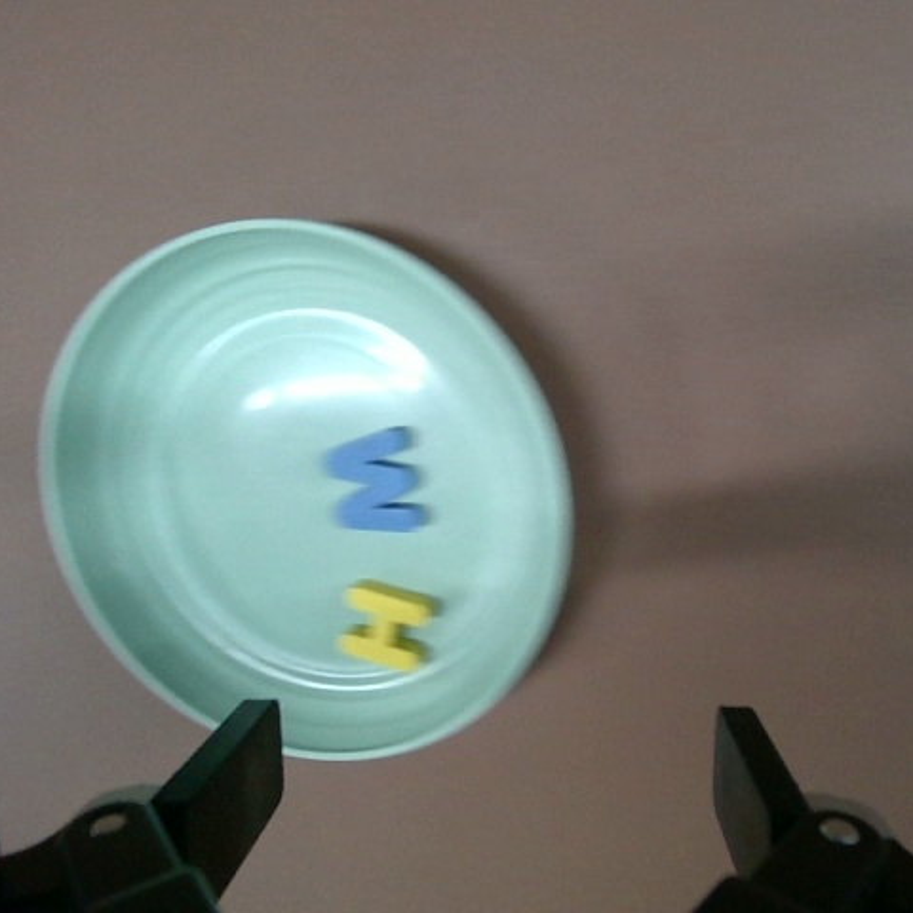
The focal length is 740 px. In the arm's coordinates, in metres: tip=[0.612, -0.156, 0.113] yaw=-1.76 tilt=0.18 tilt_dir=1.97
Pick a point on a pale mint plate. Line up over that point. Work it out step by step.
Pale mint plate: at (288, 419)
Where the gripper would land: (555, 598)
Gap right in the image ~ -0.103 m
Gap up in the image ~ 0.059 m
Image right, in the arm's axes = (cos(yaw), sin(yaw)) = (cos(-1.76), sin(-1.76)) = (-0.188, -0.982)
Image up, in the arm's axes = (-sin(yaw), cos(yaw)) = (0.982, -0.188)
Move = gap right * image right + gap up * image up = -0.103 * (-0.188, -0.982) + 0.059 * (0.982, -0.188) = (0.077, 0.090) m
New position = tip + move = (0.612, -0.156) + (0.077, 0.090) = (0.689, -0.066) m
Distance to move = sqrt(0.077**2 + 0.090**2) = 0.118 m
Lined up before the move (within 0.02 m)? 0.118 >= 0.02, so no
